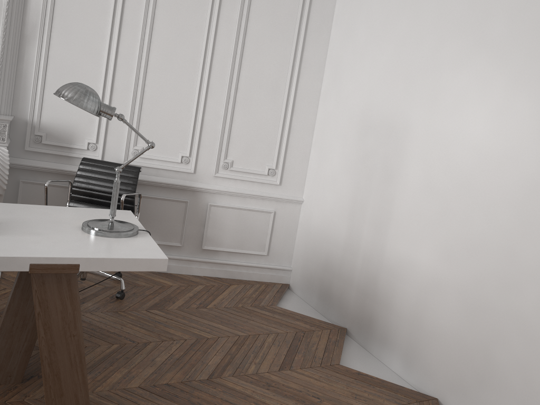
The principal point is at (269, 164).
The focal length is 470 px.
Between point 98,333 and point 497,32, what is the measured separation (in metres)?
2.89

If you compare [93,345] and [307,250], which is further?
[307,250]

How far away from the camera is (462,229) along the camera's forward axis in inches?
105

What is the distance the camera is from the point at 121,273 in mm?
3692

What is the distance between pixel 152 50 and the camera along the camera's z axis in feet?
12.5

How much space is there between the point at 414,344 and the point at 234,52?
2.60m

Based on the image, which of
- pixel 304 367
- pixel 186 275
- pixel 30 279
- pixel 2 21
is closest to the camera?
pixel 30 279

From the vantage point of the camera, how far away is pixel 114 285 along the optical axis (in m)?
3.56

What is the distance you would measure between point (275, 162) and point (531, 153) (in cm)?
217

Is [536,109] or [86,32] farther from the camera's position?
[86,32]

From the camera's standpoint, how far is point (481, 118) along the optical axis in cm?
262

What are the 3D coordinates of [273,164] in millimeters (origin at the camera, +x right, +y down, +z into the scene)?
(30, -3, 4113)

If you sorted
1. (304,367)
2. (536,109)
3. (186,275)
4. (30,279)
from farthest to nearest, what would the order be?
(186,275), (304,367), (536,109), (30,279)

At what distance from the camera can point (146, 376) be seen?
2.43 meters

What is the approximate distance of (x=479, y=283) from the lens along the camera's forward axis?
2.52m

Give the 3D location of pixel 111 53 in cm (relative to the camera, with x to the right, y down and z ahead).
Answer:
(-128, -90, 376)

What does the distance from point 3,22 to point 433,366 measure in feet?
12.4

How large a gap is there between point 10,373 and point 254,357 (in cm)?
130

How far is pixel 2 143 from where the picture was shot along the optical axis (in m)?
3.33

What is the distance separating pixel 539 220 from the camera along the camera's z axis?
2271 mm

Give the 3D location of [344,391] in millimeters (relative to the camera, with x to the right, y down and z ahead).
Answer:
(417, 1265, 2605)

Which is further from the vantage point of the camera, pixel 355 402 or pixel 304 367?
pixel 304 367

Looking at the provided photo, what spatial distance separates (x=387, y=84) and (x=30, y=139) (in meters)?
2.81
